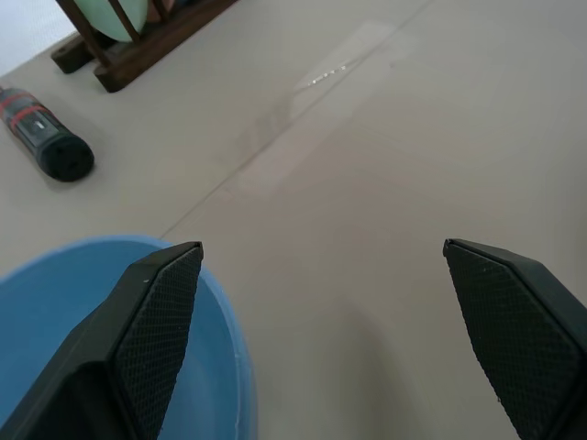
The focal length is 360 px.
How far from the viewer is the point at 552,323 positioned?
0.202 feet

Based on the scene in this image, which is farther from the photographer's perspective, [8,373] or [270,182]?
[270,182]

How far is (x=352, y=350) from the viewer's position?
5.61 inches

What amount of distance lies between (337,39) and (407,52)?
6.6cm

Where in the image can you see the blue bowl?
[55,303]

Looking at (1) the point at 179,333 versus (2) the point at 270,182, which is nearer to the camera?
(1) the point at 179,333

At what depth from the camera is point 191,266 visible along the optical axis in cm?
9.5

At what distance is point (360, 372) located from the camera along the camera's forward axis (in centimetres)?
13.5

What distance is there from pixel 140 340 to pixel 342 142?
19.2 centimetres

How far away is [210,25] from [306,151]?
0.255 m

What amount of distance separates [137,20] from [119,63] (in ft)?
0.154

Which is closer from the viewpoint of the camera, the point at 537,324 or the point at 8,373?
the point at 537,324

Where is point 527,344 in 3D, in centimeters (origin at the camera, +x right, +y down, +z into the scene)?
(4.4, 2.3, 6.7)

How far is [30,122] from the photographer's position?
301mm

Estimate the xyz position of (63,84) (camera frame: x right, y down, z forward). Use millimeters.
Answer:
(-263, -154, 405)

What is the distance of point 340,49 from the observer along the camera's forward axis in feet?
0.969

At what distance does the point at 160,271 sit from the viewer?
0.250 feet

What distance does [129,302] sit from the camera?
0.215 ft
